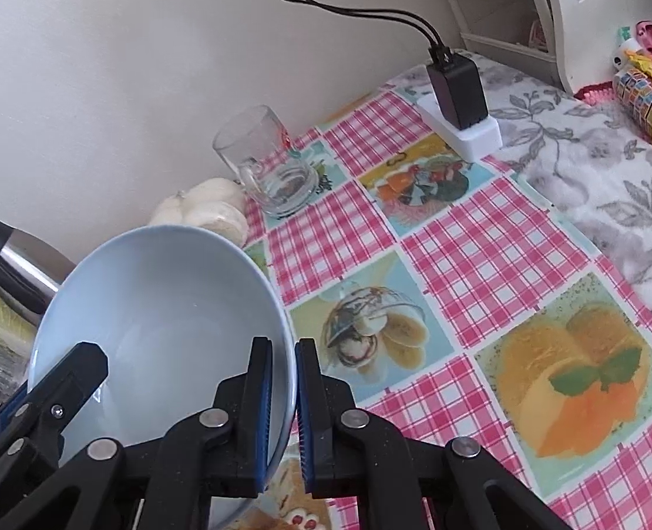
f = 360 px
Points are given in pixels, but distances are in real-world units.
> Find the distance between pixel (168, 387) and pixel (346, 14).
about 31.1 centimeters
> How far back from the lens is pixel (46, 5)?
about 30.1 centimeters
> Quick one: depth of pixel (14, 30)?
about 29.9 centimeters
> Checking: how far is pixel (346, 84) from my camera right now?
about 53.9 centimeters
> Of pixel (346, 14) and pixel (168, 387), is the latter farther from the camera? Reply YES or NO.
NO
